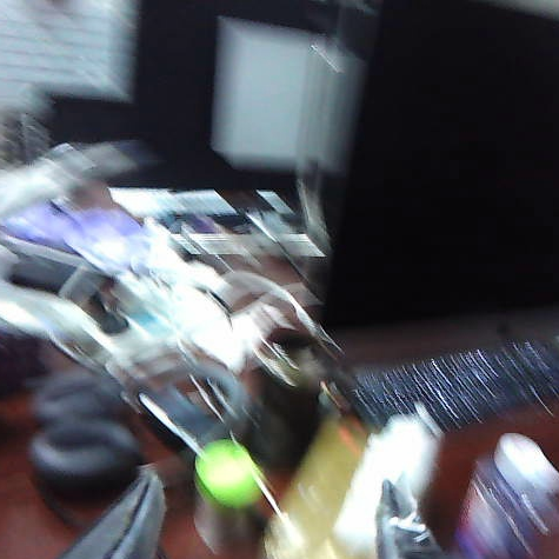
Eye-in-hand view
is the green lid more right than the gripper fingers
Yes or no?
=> no
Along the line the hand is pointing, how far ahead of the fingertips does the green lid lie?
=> ~26.3cm
